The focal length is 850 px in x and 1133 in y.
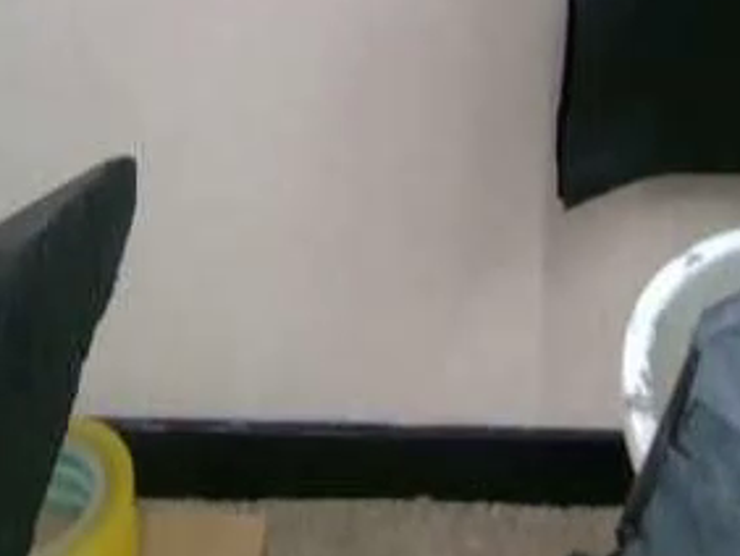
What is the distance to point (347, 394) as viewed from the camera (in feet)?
2.048

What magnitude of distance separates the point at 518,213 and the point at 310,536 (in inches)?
9.34

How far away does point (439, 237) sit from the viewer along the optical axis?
0.580m

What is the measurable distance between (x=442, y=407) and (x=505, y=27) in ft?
0.700

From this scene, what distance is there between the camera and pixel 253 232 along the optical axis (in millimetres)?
587

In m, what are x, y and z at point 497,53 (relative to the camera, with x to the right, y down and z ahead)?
(0.083, -0.108, 0.536)

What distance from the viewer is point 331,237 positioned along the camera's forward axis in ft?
1.918

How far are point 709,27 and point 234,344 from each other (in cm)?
35.5

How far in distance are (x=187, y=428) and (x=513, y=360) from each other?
0.240 m

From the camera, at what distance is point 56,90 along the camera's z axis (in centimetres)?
56.4

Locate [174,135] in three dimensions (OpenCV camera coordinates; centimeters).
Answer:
(-12.9, -7.2, 56.8)

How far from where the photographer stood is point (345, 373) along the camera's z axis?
2.031 feet

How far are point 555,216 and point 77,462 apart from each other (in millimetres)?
331

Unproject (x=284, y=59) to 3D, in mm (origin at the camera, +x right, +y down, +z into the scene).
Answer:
(-54, -106, 546)

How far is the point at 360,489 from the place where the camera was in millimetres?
651

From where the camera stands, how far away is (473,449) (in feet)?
2.108

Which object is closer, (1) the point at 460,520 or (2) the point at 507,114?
(2) the point at 507,114

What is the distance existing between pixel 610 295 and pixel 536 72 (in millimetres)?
132

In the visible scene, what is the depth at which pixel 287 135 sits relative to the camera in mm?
563
